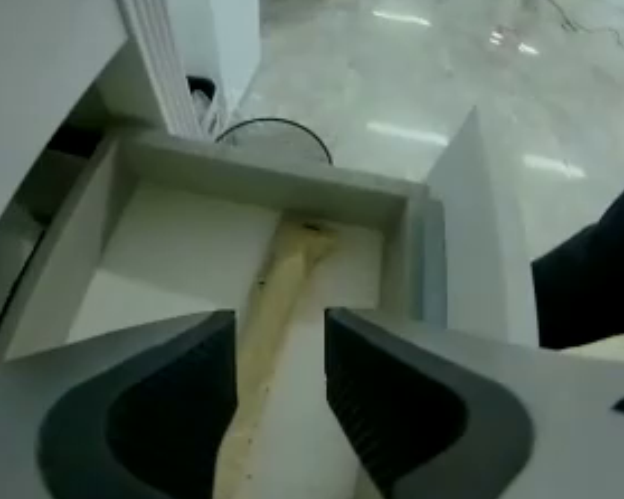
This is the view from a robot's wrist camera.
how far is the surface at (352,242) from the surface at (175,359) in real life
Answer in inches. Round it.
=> 8
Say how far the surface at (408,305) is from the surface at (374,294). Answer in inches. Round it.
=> 2
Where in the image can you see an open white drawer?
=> (238,166)
